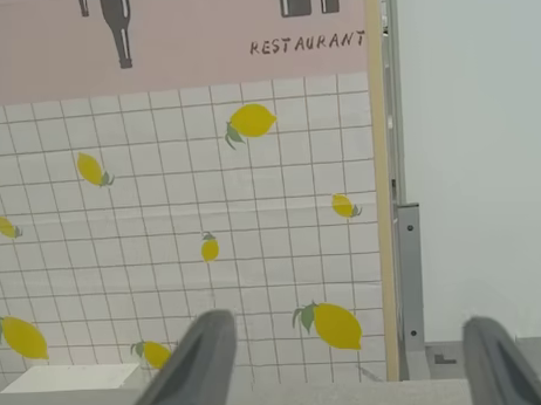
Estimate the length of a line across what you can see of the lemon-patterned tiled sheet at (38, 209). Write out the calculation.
True size ≈ 46.6 cm
Edges: (31, 104), (50, 362)
Size in pixels = √((50 - 31)² + (362 - 104)²) = 259 px
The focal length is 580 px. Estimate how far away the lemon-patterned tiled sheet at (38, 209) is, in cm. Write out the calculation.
Depth = focal length · true size / size in pixels = 580 · 46.6 / 259 = 104.4 cm
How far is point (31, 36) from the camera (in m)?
0.891
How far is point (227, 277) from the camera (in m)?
0.994
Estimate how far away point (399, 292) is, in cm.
106.8
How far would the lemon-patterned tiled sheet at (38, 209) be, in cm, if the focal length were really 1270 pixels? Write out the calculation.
Depth = focal length · true size / size in pixels = 1270 · 46.6 / 259 = 228.5 cm
